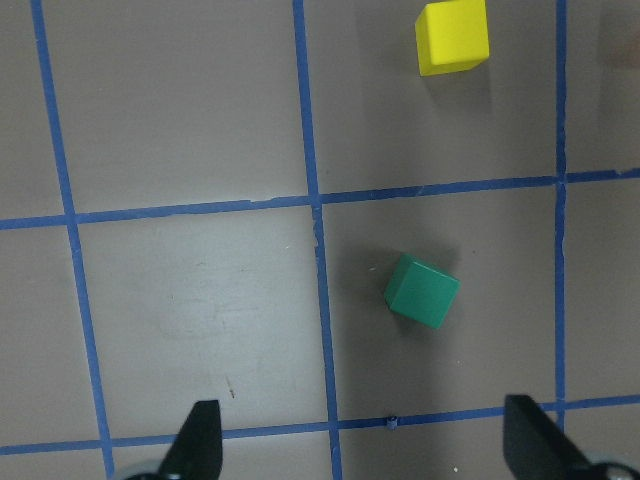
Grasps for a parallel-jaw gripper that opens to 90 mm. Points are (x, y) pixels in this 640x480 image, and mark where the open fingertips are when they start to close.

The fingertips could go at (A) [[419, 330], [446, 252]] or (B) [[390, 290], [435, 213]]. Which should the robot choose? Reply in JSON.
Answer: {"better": "A", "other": "finger_hits_object"}

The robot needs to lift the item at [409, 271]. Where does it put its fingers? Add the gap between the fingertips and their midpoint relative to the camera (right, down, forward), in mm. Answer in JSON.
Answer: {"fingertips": [[409, 246], [421, 326]], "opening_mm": 81, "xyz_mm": [90, 44, 446]}

